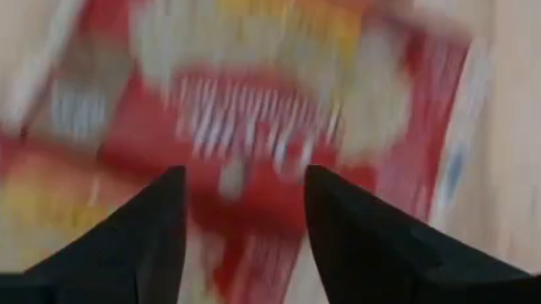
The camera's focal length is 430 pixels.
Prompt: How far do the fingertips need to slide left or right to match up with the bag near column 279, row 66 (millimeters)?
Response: Right 16 mm

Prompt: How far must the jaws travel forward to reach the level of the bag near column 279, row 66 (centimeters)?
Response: Approx. 6.7 cm

